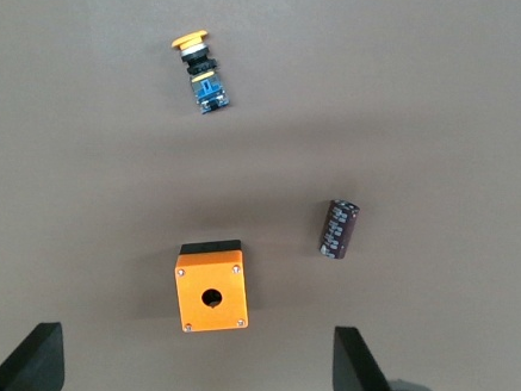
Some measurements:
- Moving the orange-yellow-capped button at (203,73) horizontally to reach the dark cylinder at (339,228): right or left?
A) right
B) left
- A
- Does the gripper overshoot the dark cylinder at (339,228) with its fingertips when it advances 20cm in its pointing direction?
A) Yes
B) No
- B
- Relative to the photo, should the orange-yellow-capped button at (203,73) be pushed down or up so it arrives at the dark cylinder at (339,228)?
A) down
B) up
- A
